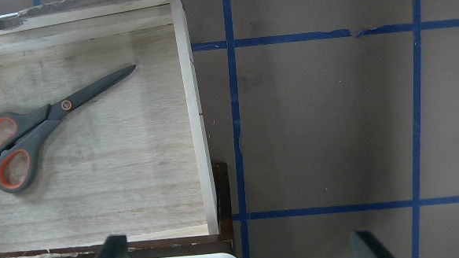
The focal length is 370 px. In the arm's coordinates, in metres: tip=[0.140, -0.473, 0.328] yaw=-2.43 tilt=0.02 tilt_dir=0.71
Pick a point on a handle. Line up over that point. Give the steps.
Handle: pixel (14, 172)
Where the gripper would land: (225, 125)
Offset right in the image ≈ -0.221 m
Offset up in the image ≈ -0.028 m
Image right, in the arm's axes = (cos(yaw), sin(yaw)) = (cos(-2.43), sin(-2.43)) = (-0.757, -0.653)
Image up, in the arm's axes = (-sin(yaw), cos(yaw)) = (0.653, -0.757)
Move = offset right * image right + offset up * image up = -0.221 * (-0.757, -0.653) + (-0.028) * (0.653, -0.757) = (0.149, 0.166) m
Goal = tip + move = (0.140, -0.473) + (0.149, 0.166) = (0.289, -0.307) m
Length of the move = sqrt(0.149^2 + 0.166^2) = 0.223 m
Lined up to begin with (within 0.02 m)? 0.223 >= 0.02, so no
